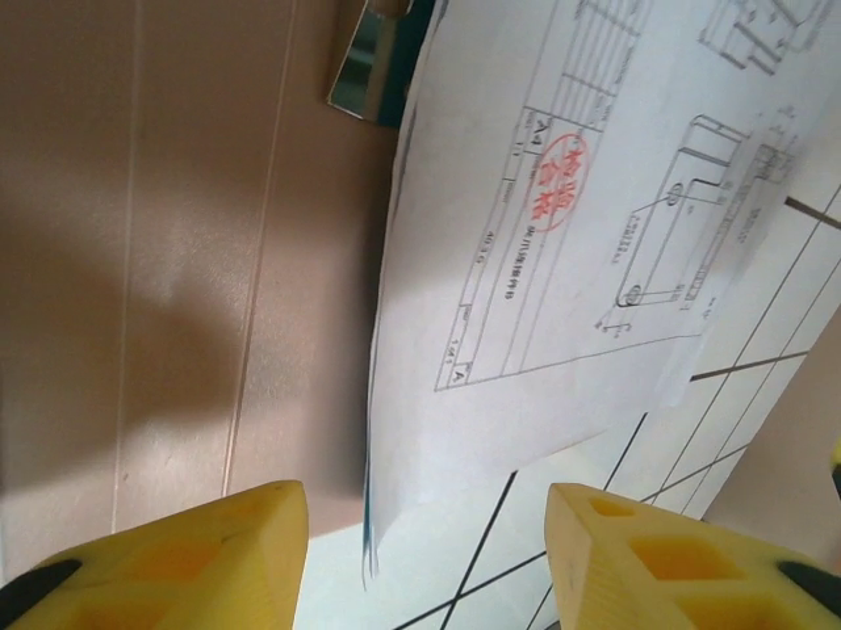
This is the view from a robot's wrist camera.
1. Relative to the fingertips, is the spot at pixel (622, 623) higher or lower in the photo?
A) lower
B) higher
A) lower
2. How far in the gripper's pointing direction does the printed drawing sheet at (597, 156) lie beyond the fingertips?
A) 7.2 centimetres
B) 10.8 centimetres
A) 7.2 centimetres
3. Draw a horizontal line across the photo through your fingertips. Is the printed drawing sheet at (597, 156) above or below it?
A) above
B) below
A) above
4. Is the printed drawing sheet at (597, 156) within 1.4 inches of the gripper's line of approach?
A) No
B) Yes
A) No
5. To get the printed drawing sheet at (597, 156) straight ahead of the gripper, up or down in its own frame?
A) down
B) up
B) up
